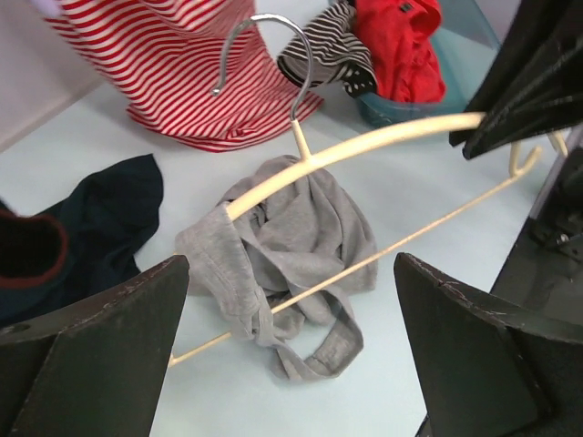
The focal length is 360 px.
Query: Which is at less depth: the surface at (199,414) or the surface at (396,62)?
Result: The surface at (199,414), it seems.
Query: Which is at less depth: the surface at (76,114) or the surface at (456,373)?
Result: The surface at (456,373), it seems.
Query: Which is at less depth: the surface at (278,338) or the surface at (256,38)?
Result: The surface at (278,338), it seems.
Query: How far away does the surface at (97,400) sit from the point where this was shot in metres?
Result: Around 0.081 meters.
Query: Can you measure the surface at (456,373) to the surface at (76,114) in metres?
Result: Roughly 0.681 meters in a straight line.
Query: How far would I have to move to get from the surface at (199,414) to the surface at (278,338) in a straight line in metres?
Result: approx 0.117 meters
